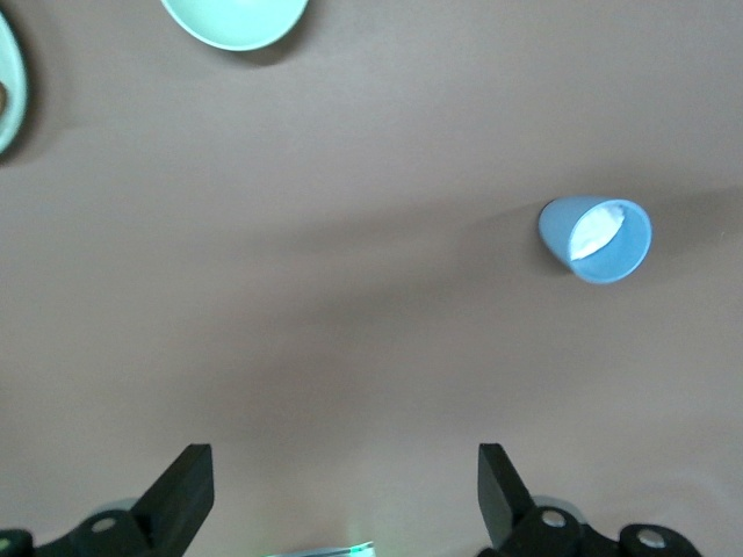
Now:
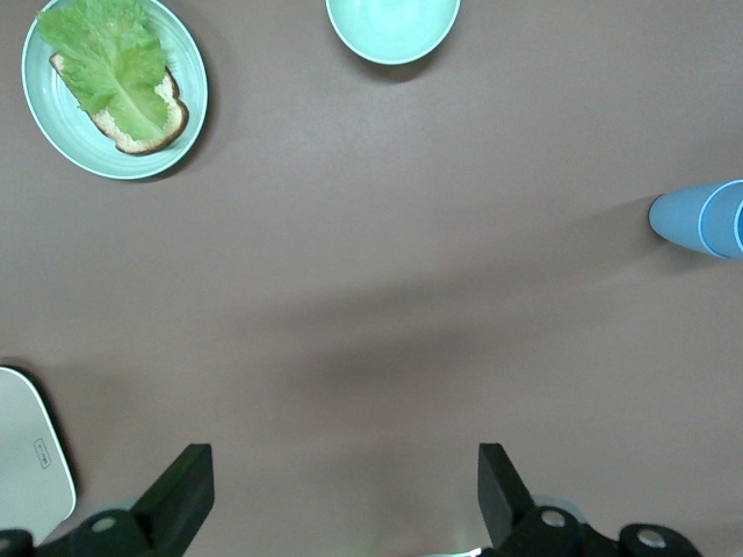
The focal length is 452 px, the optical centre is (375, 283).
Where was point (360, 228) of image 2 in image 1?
[226, 229]
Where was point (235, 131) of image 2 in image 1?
[72, 118]
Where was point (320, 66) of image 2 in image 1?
[167, 44]
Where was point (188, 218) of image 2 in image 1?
[29, 215]
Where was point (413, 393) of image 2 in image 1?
[295, 398]
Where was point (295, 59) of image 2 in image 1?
[135, 34]
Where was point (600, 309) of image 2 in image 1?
[487, 315]
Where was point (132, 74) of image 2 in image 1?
out of view
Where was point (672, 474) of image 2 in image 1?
[555, 469]
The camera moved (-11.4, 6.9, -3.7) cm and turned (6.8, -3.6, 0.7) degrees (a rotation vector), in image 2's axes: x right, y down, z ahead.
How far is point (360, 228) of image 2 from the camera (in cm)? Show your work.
Same point in image 1: (226, 229)
Lens distortion: small
With the camera's turn undone = (226, 229) rotated by (-6.8, 3.6, -0.7) degrees = (257, 285)
Parallax in x = 257 − 360 = -103 px
Pixels from centre = 257 − 375 = -118 px
Depth = (focal length × move right − pixels from centre × move ahead) / parallax = (452 × (-11.4) − (-118) × (-3.7)) / (-103) = (-5152.8 − 436.6) / (-103) = -5589.4 / (-103) = 54.3 cm
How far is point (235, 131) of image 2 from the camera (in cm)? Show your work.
Same point in image 1: (72, 118)
Lens distortion: small
With the camera's turn undone = (72, 118) rotated by (-6.8, 3.6, -0.7) degrees = (119, 185)
Parallax in x = 119 − 235 = -116 px
Pixels from centre = 119 − 375 = -256 px
Depth = (focal length × move right − pixels from centre × move ahead) / parallax = (452 × (-11.4) − (-256) × (-3.7)) / (-116) = (-5152.8 − 947.2) / (-116) = -6100 / (-116) = 52.6 cm
